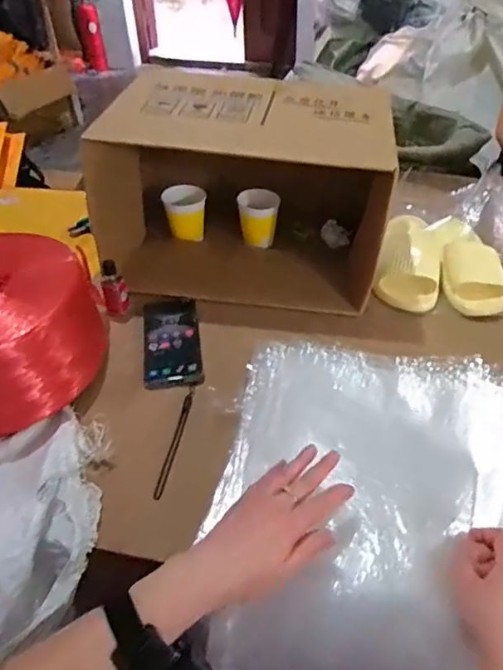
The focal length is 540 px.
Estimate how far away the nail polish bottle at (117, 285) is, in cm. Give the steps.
Edge pixels: (106, 259), (121, 317)
Physical span across the view ~ 8.4 cm
Span in the image = sqrt((121 - 106)**2 + (317 - 259)**2) = 60 px
Depth = focal length * physical span / span in the image = 540 * 8.4 / 60 = 75.6 cm
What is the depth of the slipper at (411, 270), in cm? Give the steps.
Edge pixels: (408, 214), (408, 312)
Physical span across the view ~ 16.3 cm
Span in the image = 312 - 214 = 98 px
Depth = focal length * physical span / span in the image = 540 * 16.3 / 98 = 89.8 cm
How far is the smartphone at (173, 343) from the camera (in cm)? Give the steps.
Edge pixels: (173, 298), (173, 387)
Physical span across the view ~ 12.3 cm
Span in the image = 387 - 298 = 89 px
Depth = focal length * physical span / span in the image = 540 * 12.3 / 89 = 74.6 cm
